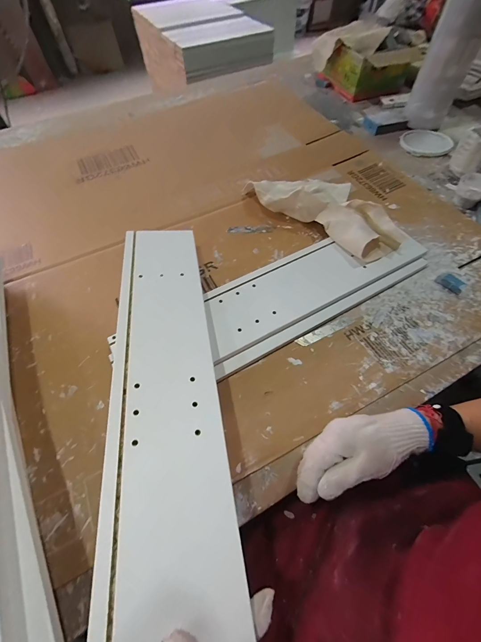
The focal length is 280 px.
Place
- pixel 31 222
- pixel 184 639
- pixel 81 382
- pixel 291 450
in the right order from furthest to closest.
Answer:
pixel 31 222 > pixel 81 382 > pixel 291 450 > pixel 184 639

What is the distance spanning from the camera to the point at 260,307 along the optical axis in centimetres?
45.3

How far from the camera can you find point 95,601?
21.5 cm

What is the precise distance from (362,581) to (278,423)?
17.2cm

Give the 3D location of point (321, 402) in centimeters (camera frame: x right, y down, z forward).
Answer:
(11.4, 11.5, 39.4)

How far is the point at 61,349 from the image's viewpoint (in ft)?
1.484

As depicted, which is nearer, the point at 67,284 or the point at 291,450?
the point at 291,450

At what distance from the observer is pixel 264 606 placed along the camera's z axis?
0.741 feet

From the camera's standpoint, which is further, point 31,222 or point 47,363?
point 31,222

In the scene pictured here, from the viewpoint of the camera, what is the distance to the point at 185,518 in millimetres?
256

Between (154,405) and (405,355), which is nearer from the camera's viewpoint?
(154,405)

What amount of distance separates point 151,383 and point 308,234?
0.430 meters

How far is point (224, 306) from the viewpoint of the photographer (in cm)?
45.6

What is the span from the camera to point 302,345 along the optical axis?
442 millimetres

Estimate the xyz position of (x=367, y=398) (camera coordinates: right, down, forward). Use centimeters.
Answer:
(17.8, 10.9, 39.3)

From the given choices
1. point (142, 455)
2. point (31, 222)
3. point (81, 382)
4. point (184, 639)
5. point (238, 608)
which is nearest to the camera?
point (184, 639)

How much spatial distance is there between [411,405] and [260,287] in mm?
282

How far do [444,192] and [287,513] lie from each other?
73.1cm

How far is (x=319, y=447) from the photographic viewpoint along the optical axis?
307mm

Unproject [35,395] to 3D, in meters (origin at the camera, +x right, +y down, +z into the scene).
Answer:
(-0.301, 0.109, 0.411)

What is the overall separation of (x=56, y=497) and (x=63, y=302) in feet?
1.021

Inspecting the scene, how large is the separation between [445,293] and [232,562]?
503mm

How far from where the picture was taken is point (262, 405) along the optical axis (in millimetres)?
392
